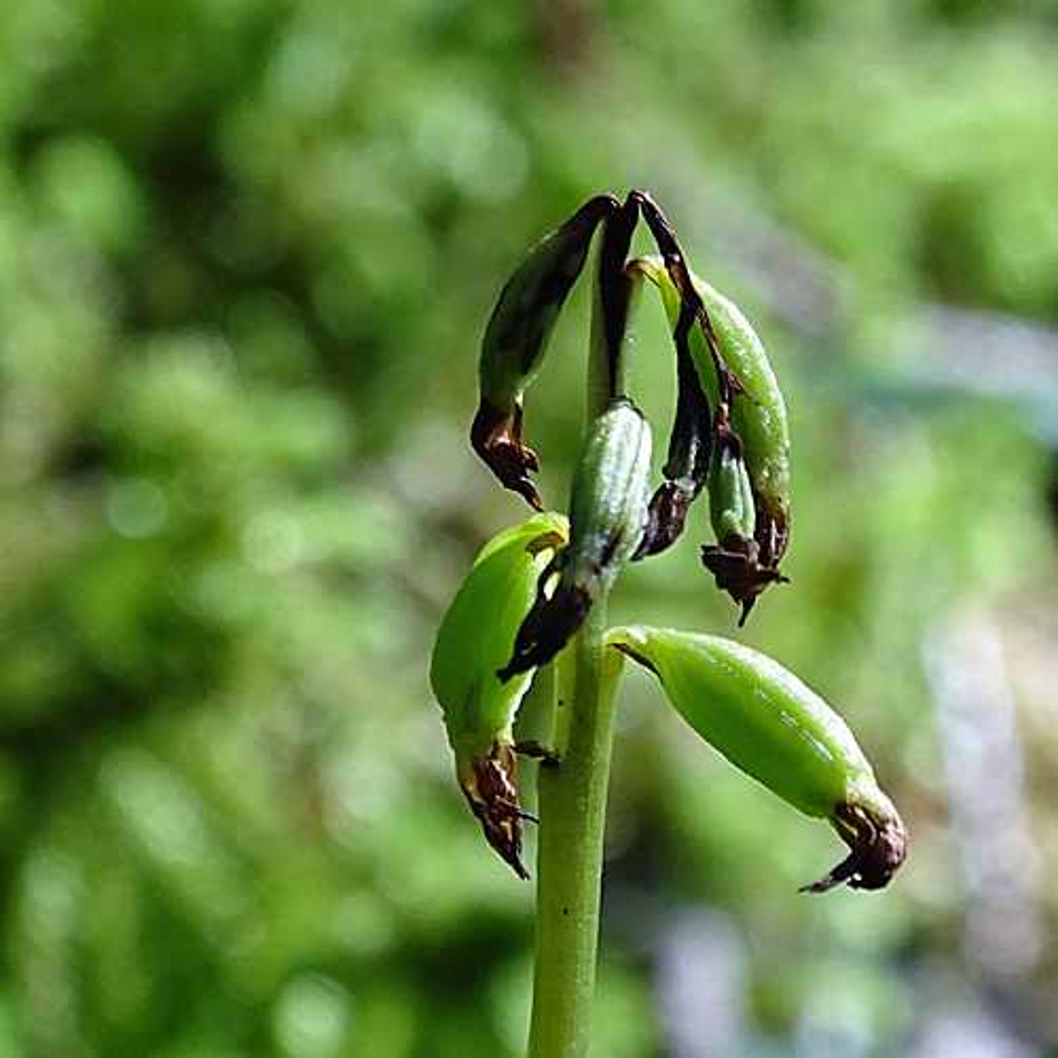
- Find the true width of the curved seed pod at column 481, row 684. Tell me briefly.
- The curved seed pod at column 481, row 684: about 3 millimetres.
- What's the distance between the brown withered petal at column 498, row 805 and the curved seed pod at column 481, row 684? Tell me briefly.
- Around 4 millimetres.
